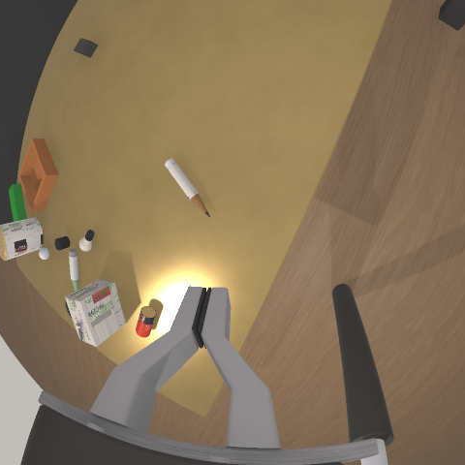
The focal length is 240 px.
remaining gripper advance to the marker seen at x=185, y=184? Roughly 18.7cm ahead of the tips.
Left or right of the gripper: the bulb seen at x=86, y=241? Easy: left.
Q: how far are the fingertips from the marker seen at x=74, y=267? 41.1cm.
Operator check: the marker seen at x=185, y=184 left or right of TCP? Left!
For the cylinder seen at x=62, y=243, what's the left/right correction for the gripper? Roughly 35.5cm left for the cylinder seen at x=62, y=243.
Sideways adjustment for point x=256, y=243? About 1.2cm right.
